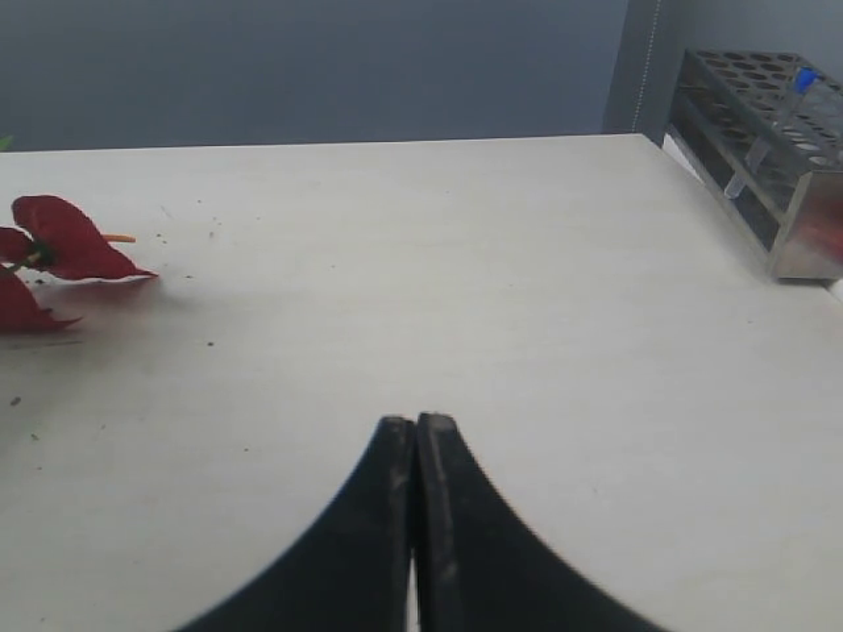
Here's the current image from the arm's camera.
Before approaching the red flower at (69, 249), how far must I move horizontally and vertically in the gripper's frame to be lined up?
left: 214 mm, down: 48 mm

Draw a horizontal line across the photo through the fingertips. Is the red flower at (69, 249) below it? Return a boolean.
false

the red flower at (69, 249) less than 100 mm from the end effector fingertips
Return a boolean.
false

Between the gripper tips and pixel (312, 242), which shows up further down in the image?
the gripper tips

